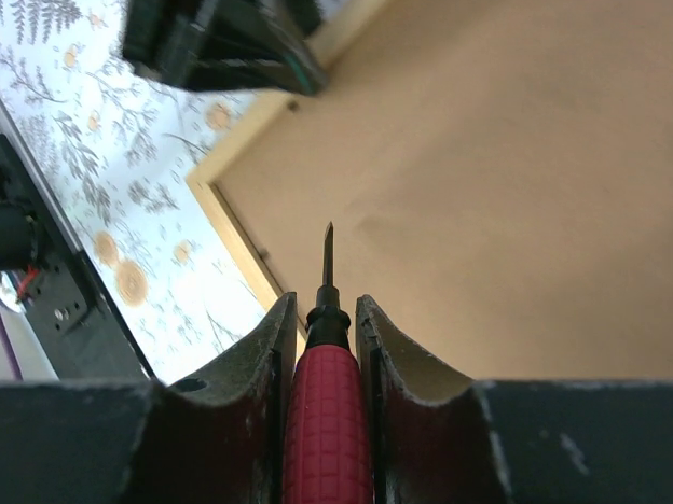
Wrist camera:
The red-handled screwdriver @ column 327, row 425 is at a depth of 96 mm.
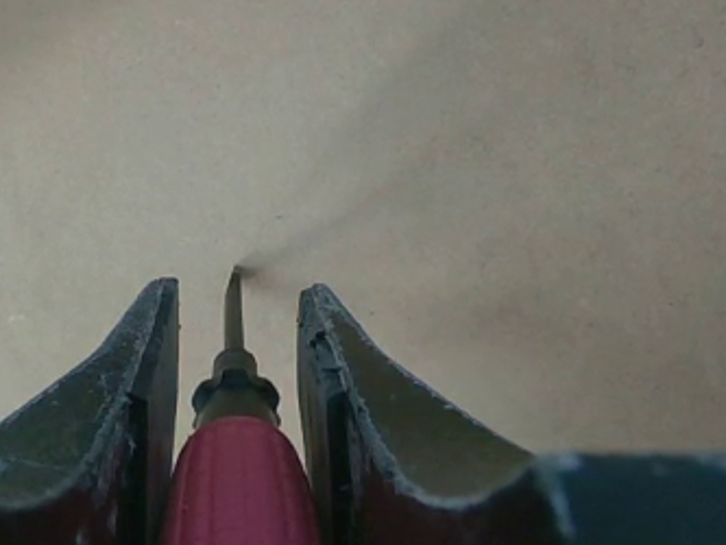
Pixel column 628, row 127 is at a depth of 207 mm.
